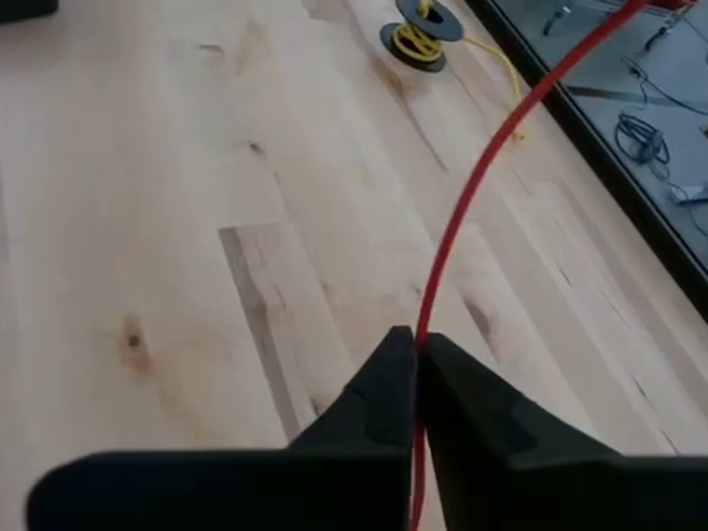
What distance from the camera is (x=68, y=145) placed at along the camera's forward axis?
252mm

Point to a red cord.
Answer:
(468, 192)

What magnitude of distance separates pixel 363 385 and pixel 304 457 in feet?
0.137

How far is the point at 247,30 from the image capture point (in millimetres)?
361

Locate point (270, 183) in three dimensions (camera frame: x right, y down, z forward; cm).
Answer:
(-4.9, -4.9, 28.7)

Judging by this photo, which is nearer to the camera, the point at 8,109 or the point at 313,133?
the point at 8,109

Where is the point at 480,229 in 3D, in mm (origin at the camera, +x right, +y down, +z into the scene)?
(90, -25, 335)

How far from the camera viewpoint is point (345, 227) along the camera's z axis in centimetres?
29.0

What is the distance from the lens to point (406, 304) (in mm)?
274

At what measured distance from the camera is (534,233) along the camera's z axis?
1.167ft

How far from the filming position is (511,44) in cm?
50.6

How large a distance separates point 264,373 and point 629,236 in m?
0.342

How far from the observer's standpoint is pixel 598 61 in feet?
9.006

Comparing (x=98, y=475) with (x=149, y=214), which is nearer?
(x=98, y=475)

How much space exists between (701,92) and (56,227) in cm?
399.4

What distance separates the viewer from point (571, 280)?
1.119 feet

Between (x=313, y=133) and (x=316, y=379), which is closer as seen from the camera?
(x=316, y=379)

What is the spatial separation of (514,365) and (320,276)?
0.125m
